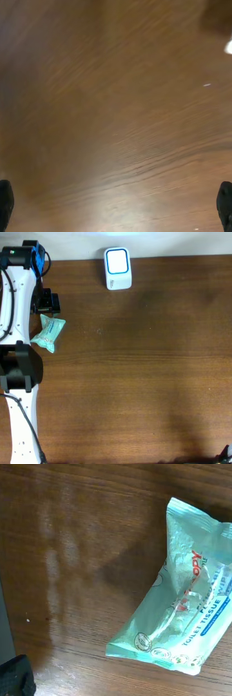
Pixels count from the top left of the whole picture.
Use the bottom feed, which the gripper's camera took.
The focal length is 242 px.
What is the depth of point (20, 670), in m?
0.087
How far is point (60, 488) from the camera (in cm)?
17.6
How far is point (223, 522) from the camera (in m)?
0.156
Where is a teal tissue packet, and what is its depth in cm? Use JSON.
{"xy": [200, 607], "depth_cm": 14.8}
